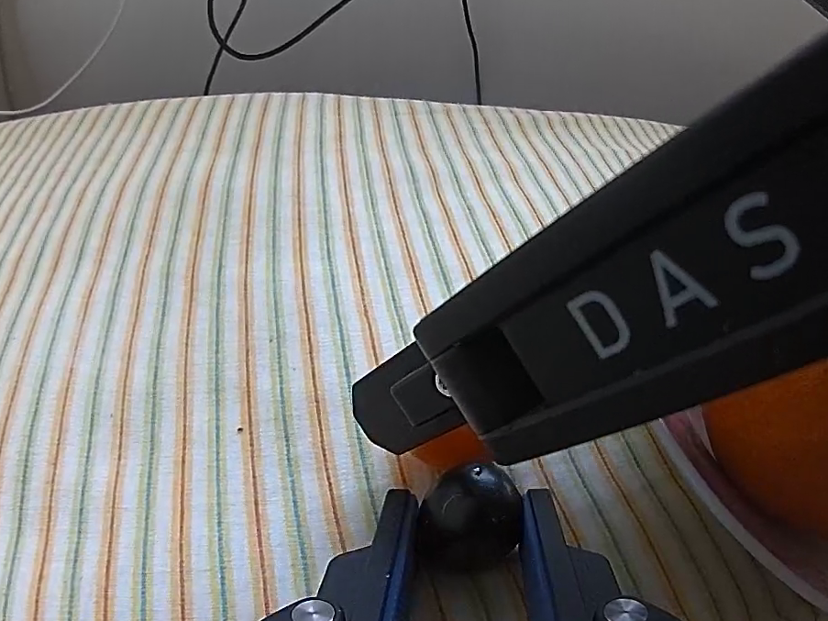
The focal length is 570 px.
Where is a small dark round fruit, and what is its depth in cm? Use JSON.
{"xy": [469, 514], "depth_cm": 10.9}
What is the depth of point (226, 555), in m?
0.11
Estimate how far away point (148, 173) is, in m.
0.20
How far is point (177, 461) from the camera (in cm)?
12.7
